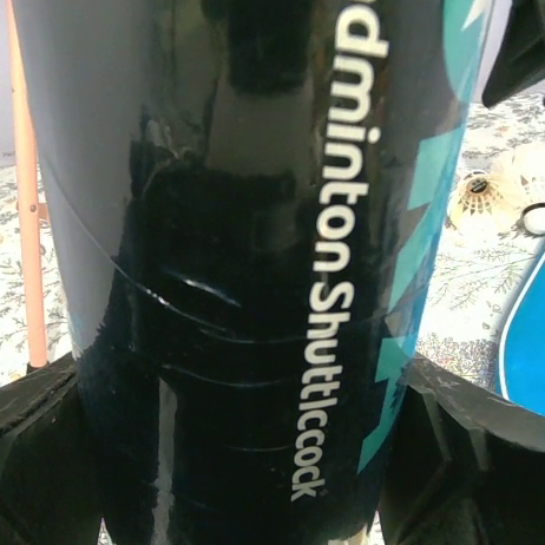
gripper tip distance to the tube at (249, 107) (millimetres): 99
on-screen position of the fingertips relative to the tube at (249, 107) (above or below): below
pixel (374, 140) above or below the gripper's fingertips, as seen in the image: above
